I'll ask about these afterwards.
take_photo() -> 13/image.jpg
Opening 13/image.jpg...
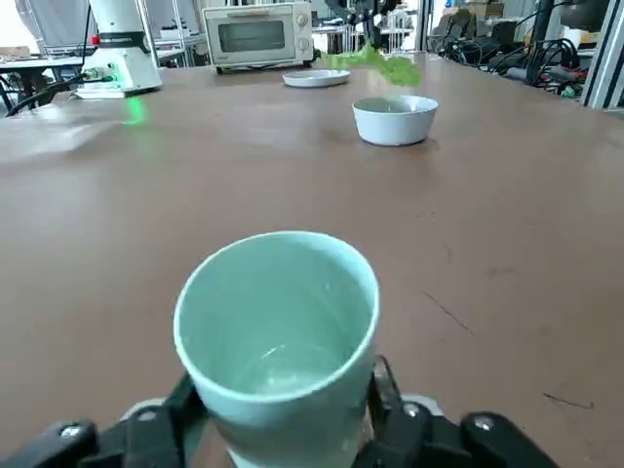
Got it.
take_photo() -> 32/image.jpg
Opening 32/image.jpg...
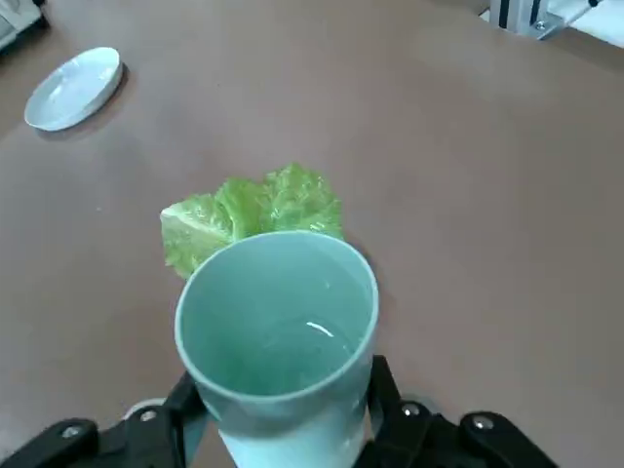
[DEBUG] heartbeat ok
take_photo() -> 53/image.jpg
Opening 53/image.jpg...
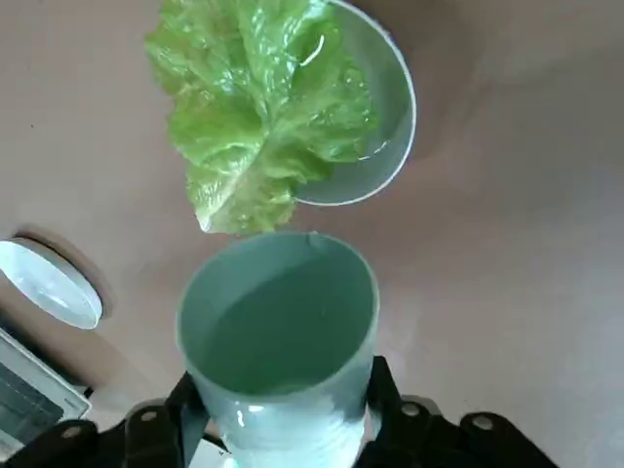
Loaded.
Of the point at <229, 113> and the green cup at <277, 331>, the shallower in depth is the green cup at <277, 331>.
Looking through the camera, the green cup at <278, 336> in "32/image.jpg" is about 6.9 inches away.
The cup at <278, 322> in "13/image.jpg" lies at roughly 6.4 inches from the camera.
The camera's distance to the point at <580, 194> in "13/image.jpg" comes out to 14.2 inches.
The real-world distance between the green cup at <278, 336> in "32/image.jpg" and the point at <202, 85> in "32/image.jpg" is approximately 17.6 inches.
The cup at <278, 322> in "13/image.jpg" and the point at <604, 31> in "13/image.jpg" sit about 28.3 inches from each other.
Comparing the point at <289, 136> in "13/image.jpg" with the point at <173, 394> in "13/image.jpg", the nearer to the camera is the point at <173, 394> in "13/image.jpg".
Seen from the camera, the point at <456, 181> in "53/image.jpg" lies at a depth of 9.9 inches.
